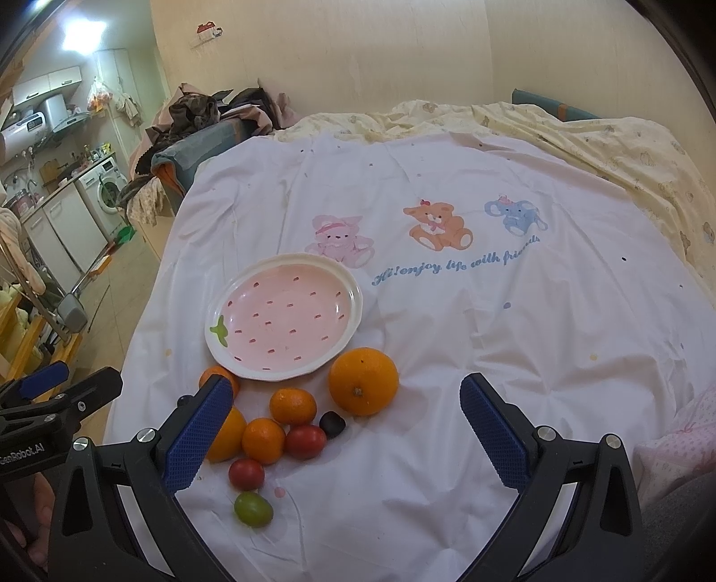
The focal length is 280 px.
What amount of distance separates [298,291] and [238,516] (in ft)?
0.947

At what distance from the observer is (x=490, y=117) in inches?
33.59

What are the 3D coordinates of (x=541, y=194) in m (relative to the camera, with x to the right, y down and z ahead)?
(0.419, -0.222, 0.455)

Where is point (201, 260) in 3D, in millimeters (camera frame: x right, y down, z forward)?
(-253, -65, 429)

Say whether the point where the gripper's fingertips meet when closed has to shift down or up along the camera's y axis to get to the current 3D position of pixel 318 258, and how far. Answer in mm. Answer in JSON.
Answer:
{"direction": "up", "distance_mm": 92}

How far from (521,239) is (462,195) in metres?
0.163

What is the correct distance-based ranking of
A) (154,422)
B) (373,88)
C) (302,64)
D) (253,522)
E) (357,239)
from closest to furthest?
(253,522)
(154,422)
(357,239)
(302,64)
(373,88)

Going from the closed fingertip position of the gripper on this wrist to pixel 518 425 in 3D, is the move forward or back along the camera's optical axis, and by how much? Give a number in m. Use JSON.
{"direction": "back", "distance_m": 0.063}

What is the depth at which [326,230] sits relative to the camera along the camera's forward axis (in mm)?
464

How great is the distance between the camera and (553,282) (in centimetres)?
29.2

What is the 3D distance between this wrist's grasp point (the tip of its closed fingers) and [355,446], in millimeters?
126

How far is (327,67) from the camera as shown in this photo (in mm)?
1193

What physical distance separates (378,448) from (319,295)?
0.215 metres

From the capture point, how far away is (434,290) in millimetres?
332

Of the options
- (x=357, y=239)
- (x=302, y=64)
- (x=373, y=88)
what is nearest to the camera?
(x=357, y=239)

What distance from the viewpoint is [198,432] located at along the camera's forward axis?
7.7 cm

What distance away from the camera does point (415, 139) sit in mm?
769

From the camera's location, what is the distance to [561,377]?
0.719 feet

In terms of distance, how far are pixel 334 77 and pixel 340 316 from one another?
1.600 meters

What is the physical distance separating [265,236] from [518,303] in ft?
1.356

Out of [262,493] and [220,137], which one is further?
[220,137]

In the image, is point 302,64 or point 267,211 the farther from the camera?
point 302,64

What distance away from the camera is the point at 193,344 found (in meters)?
0.310

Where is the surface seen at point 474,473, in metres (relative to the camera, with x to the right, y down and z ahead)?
(0.100, 0.139, 0.169)

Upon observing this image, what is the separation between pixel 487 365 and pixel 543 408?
7.9 centimetres

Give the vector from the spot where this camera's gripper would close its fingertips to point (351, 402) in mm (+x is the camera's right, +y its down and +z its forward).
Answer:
(2, 54, 98)

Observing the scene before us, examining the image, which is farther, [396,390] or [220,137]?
[220,137]
